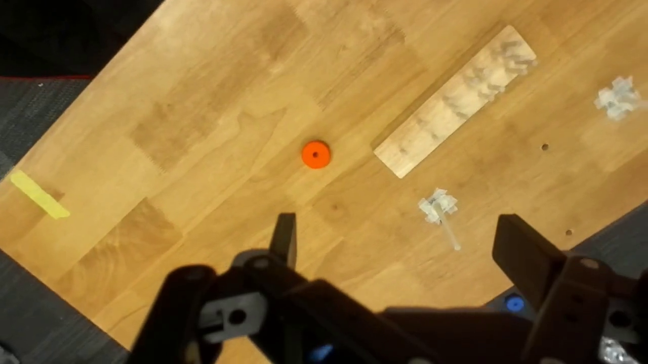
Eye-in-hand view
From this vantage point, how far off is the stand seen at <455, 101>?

Approximately 0.458 m.

